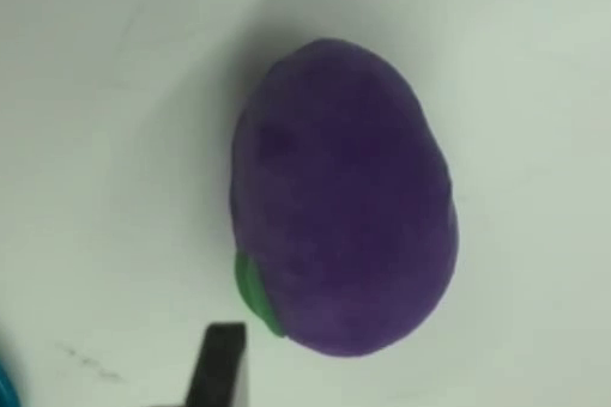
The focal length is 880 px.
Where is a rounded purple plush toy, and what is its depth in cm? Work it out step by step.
Pixel: (343, 211)
Endpoints: (329, 40), (355, 354)
Size in pixels = √((355 - 329)² + (354 - 40)²) = 315 px
True size ≈ 8.5 cm
Depth = focal length · true size / size in pixels = 880 · 8.5 / 315 = 23.7 cm
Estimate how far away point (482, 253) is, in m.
0.297
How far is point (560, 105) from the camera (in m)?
0.281
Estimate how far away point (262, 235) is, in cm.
22.4
